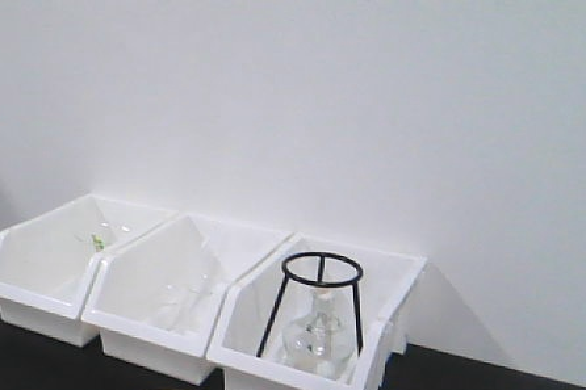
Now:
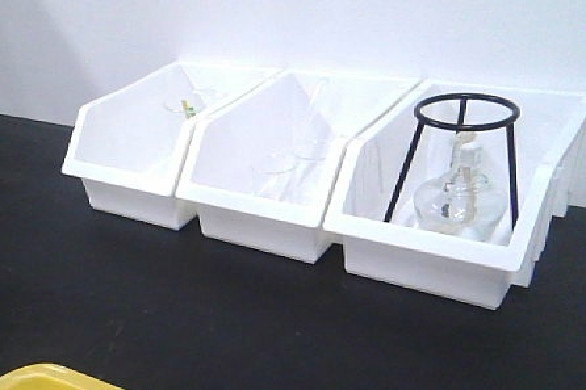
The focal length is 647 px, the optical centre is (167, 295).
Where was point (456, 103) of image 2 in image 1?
[317, 259]
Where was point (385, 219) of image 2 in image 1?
[258, 352]
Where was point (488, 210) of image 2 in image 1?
[341, 349]
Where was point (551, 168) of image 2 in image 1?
[383, 323]
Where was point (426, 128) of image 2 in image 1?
[290, 281]
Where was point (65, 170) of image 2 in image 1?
out of view
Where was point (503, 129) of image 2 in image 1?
[350, 287]
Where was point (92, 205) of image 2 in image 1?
[3, 319]
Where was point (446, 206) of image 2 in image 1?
[308, 343]
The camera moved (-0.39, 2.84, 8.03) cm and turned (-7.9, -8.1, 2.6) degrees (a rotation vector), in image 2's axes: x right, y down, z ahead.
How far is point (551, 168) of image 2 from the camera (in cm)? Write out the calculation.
Match in image 1: (383, 323)
Lens distortion: small
With the camera's turn undone = (383, 323) rotated by (7.9, 8.1, -2.6) degrees = (491, 220)
Shift in x = 491 - 551 = -60 px
Pixels from centre = 491 - 167 = 324 px
Depth = (focal length × move right - pixels from centre × move ahead) / shift = (647 × (-0.39) - 324 × 8.03) / (-60) = (-252.33 - 2601.72) / (-60) = -2854.05 / (-60) = 47.6 cm
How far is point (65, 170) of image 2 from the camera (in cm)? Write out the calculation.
Match in image 1: out of view, so can't triangulate
Estimated depth ≈ 73.4 cm
